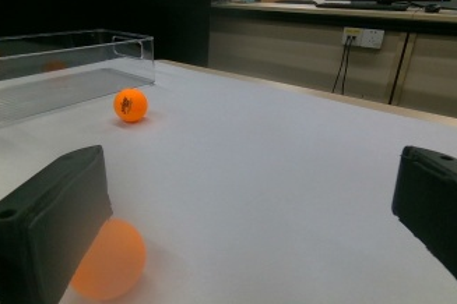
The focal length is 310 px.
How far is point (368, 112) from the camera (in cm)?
41.0
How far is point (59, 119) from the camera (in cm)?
37.7
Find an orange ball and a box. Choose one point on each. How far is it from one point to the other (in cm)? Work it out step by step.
Orange ball: at (130, 102), depth ≈ 35.2 cm
Box: at (16, 77), depth ≈ 34.7 cm
Offset across the image ≈ 13.4 cm
Depth offset = 35.2 − 34.7 = 0.5 cm
Distance = √(offset across the image² + depth offset²) = √(13.4² + 0.5²) = 13.4 cm
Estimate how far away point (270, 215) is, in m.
0.22
